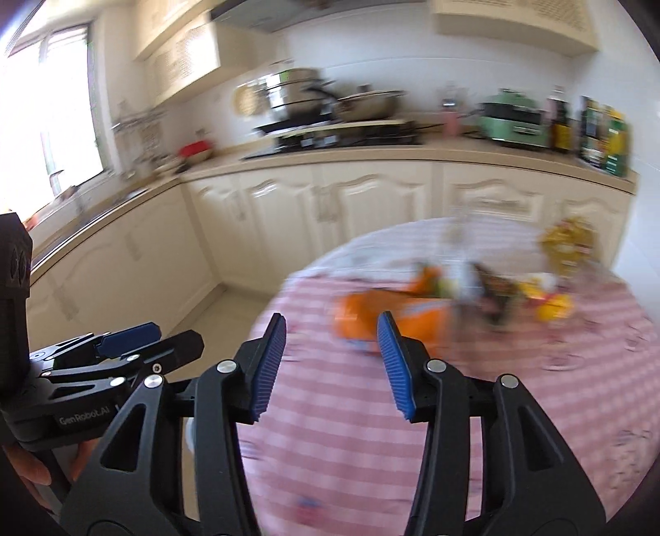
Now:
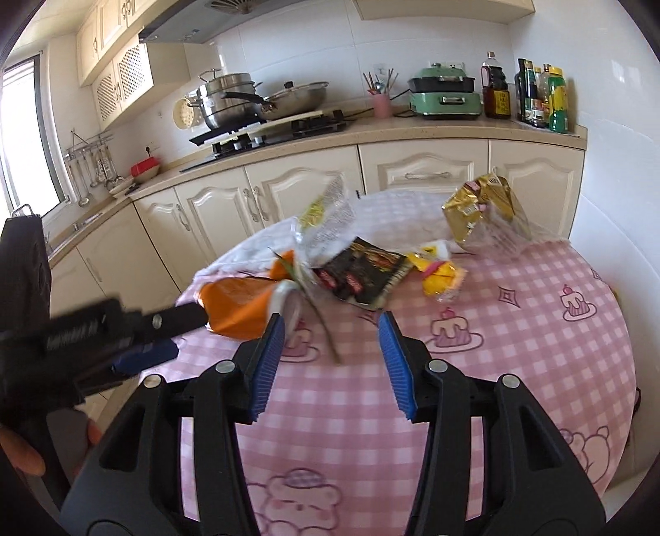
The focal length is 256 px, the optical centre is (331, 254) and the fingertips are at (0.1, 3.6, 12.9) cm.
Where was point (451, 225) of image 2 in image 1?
[550, 259]
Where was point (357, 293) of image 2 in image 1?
[486, 315]
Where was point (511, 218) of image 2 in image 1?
[597, 261]
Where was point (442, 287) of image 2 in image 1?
[551, 315]
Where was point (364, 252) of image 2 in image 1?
[482, 276]
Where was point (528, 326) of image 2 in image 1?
[605, 352]
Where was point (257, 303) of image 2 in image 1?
[422, 319]
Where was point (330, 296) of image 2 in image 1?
[471, 316]
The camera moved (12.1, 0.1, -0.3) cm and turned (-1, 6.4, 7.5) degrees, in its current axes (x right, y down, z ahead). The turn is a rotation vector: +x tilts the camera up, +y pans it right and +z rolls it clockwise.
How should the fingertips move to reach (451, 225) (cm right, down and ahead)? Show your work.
Same point in image 1: (550, 259)
Lens distortion: too large to triangulate
Depth ~ 29.5 cm
Right of the camera ~ 15.1 cm
Down from the camera ~ -3.7 cm
From the fingertips = (right, down, depth) - fingertips = (15.1, -3.7, 29.5) - (0.1, 3.6, 12.9) = (15.0, -7.3, 16.6) cm
Between the fingers? no
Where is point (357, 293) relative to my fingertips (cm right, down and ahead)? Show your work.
Same point in image 1: (486, 315)
Lens distortion: too large to triangulate
Depth ~ 24.8 cm
Right of the camera = (x - centre x) * depth / focal length = (357 - 331) * 24.8 / 256 = 2.5 cm
Down from the camera = (y - centre y) * depth / focal length = (293 - 254) * 24.8 / 256 = 3.8 cm
From the fingertips = (right, down, depth) - fingertips = (2.5, 3.8, 24.8) - (0.1, 3.6, 12.9) = (2.4, 0.2, 11.9) cm
Between the fingers? no
